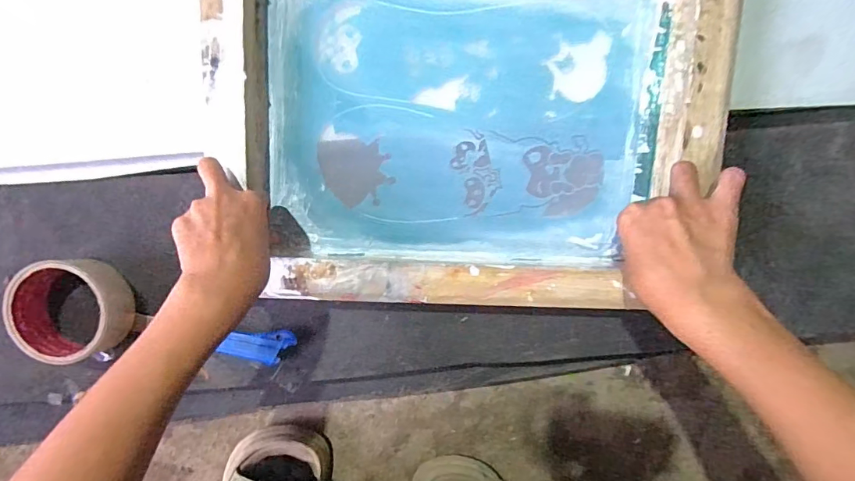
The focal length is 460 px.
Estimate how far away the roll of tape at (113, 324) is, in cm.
40.6
